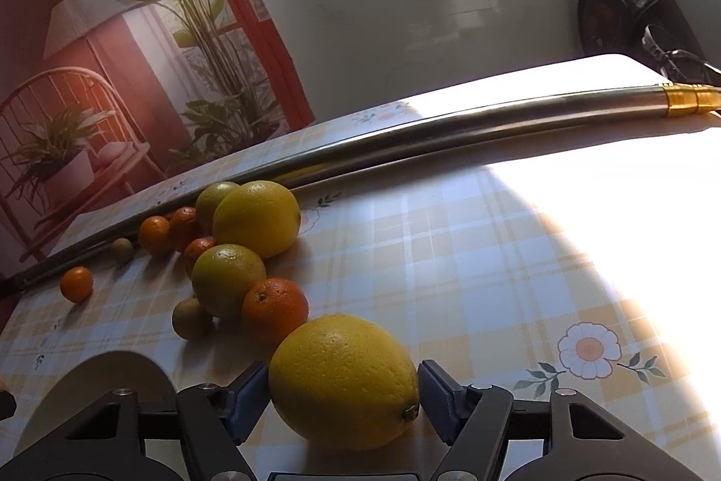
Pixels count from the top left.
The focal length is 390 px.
Which object lies further away from the lens, the plate at x=105, y=371 or the big yellow lemon at x=345, y=377? the plate
Give your best guess for how wide the big yellow lemon at x=345, y=377 is. (Unit: cm) About 5 cm, judging by the image.
